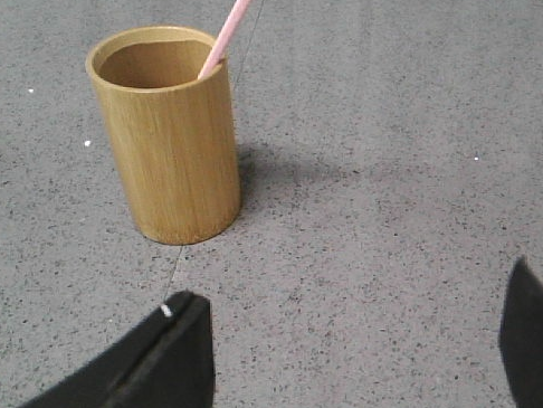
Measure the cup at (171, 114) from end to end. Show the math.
Real size: about 15.0 cm
Endpoints: (144, 27), (209, 237)
Apparent size = sqrt((209 - 144)^2 + (237 - 27)^2) = 220 px
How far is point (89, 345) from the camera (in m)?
0.337
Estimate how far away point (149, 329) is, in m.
0.095
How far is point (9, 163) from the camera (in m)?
0.459
